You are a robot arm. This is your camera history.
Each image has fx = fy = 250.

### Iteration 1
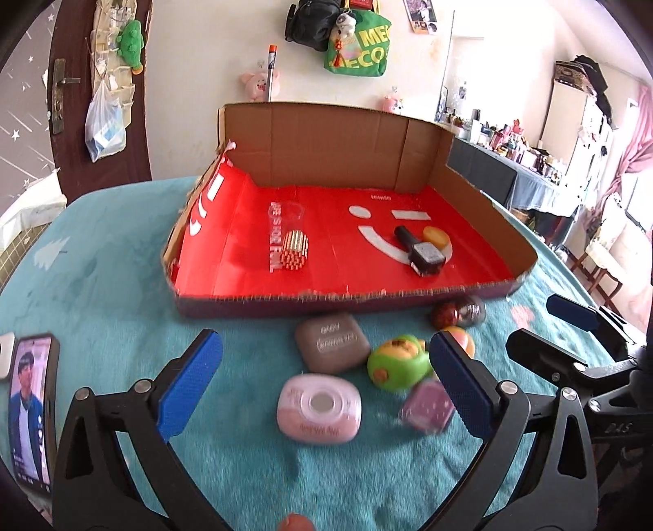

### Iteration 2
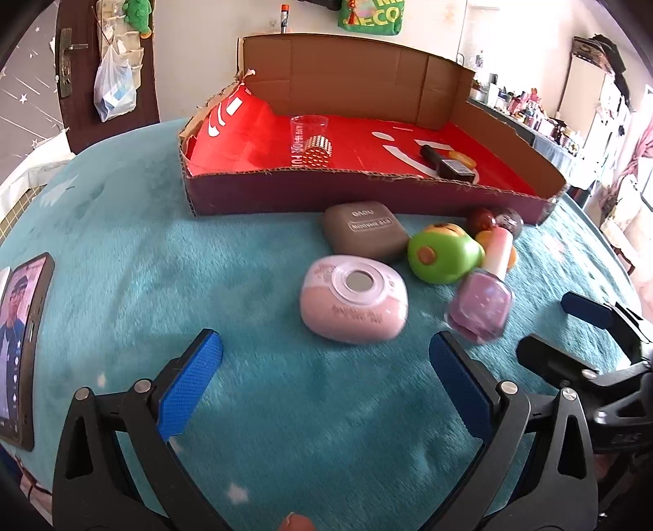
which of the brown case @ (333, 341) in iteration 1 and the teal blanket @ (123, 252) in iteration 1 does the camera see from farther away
the teal blanket
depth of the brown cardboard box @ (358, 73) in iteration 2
~30.1 centimeters

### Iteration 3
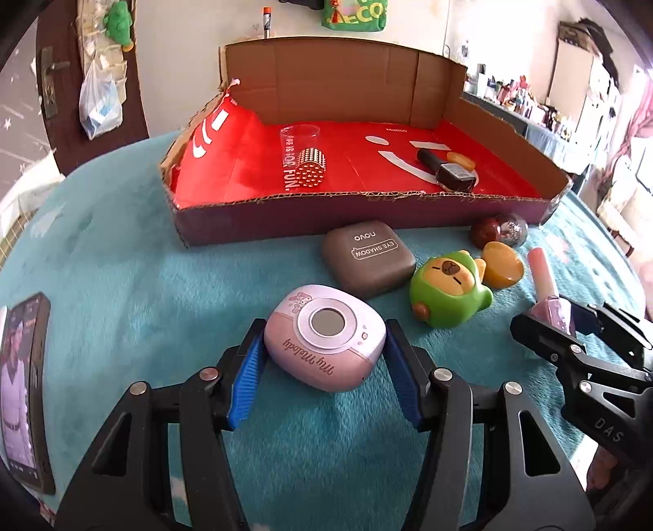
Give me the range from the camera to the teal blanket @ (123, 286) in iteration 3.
~13.4 centimeters
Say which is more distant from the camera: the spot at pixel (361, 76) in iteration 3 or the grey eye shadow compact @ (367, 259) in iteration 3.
the spot at pixel (361, 76) in iteration 3

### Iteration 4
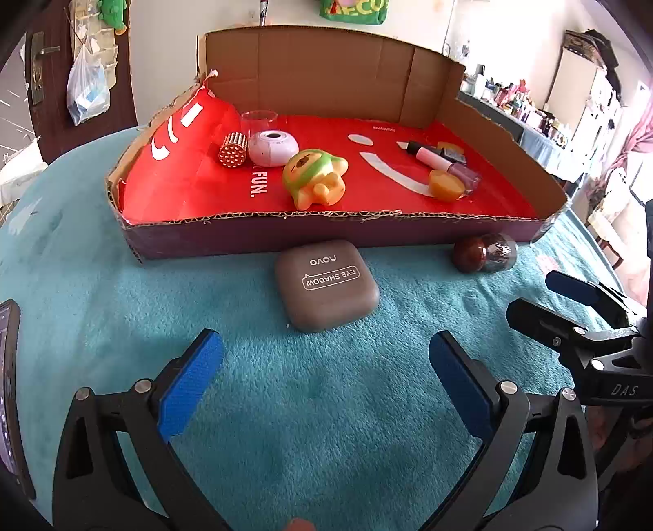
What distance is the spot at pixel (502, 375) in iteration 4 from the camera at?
~11.4 centimeters
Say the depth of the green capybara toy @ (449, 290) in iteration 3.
~11.2 centimeters

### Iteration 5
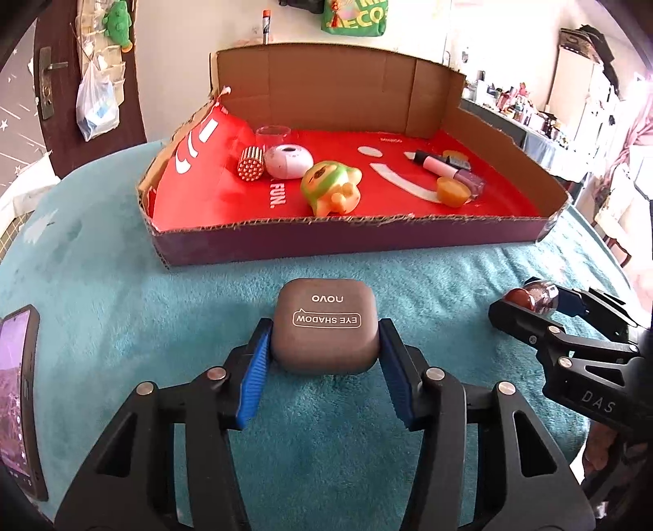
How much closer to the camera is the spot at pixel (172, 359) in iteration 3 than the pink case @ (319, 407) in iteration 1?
2.3 centimeters
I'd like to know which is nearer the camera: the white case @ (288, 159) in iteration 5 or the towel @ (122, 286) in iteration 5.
the towel
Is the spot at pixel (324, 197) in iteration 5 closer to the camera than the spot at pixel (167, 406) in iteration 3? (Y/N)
N
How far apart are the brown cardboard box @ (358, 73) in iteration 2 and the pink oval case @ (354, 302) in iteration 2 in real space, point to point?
~36.0 centimeters
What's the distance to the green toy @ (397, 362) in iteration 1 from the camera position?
~14.6 centimeters
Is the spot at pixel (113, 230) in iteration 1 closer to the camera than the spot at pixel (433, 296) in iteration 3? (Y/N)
N
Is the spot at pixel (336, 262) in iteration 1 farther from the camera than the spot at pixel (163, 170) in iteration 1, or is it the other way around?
the spot at pixel (163, 170) in iteration 1
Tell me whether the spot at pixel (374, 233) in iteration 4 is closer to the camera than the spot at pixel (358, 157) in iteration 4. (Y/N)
Y
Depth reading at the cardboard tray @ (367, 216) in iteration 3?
~15.9 centimeters
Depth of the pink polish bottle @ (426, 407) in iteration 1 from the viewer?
~13.4 centimeters
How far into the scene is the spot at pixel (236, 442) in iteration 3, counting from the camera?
~8.4 centimeters
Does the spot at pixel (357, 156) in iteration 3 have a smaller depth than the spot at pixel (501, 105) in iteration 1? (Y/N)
Y
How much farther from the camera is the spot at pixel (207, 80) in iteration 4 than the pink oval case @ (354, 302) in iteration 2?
12.2 centimeters
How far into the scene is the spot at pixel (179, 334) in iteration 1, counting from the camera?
~17.3 centimeters
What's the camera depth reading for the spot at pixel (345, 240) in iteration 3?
~14.7 centimeters
